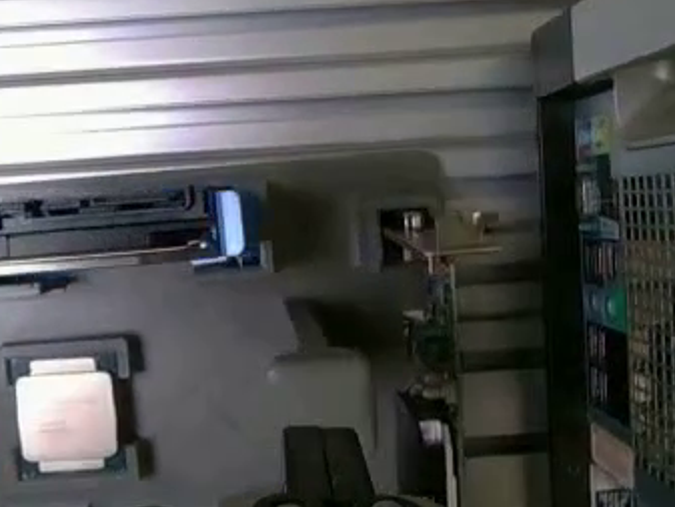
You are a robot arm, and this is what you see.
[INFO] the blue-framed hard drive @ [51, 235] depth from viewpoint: 20 cm.
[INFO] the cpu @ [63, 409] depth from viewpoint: 33 cm.
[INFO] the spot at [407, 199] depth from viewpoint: 33 cm.
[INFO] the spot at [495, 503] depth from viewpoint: 37 cm.
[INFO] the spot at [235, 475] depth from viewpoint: 35 cm.
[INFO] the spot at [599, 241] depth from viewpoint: 33 cm.
